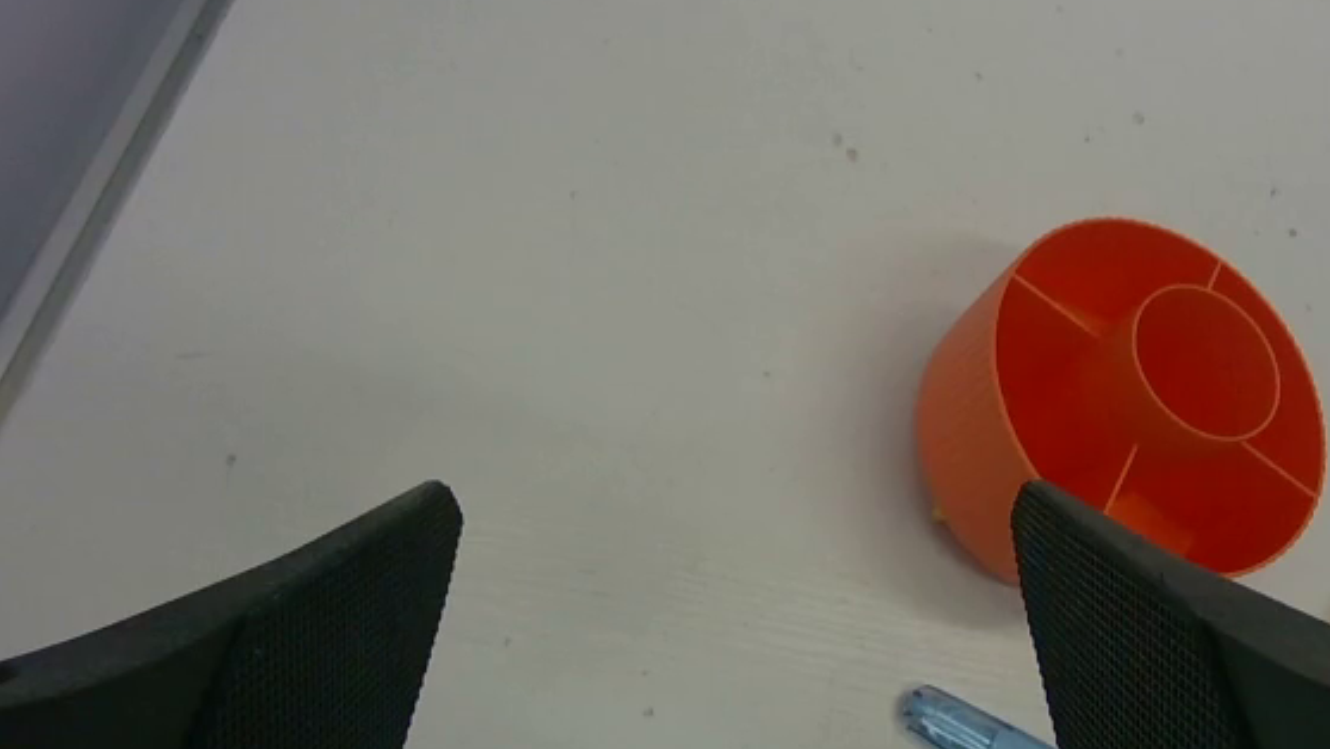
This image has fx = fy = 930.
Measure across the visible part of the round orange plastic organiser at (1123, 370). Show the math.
Real size ~ 15.8 cm
Opposite edges: (918, 405), (1313, 392)
Apparent size = sqrt((1313 - 918)**2 + (405 - 392)**2) = 395 px
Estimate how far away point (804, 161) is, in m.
0.470
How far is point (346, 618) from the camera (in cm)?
10.9
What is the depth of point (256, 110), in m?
0.416
